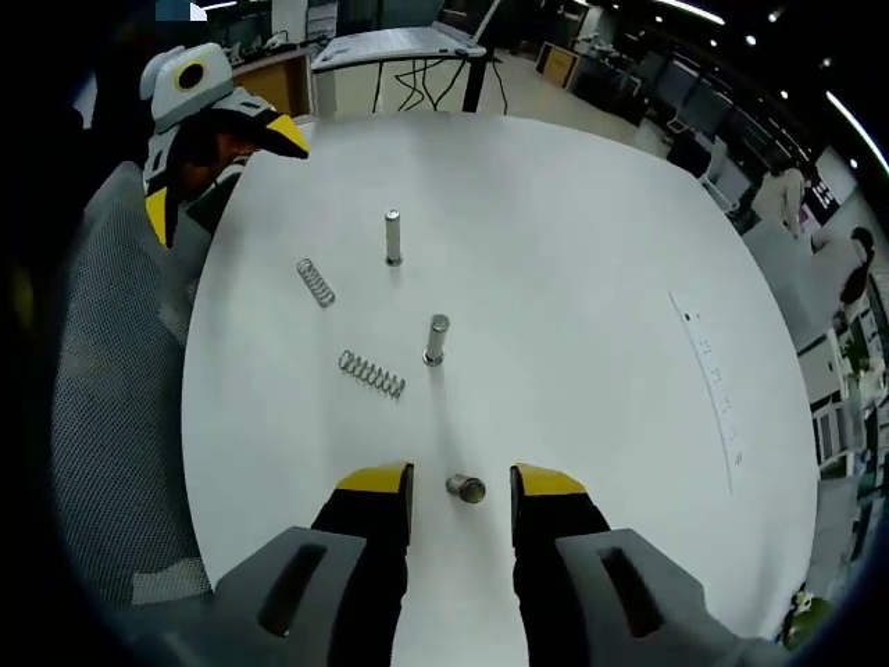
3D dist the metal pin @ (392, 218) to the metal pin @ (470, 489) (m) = 0.200
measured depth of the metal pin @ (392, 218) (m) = 0.216
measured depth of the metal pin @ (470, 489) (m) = 0.147
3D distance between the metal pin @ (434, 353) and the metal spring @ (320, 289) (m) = 0.124
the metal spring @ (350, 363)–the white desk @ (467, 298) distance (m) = 0.117
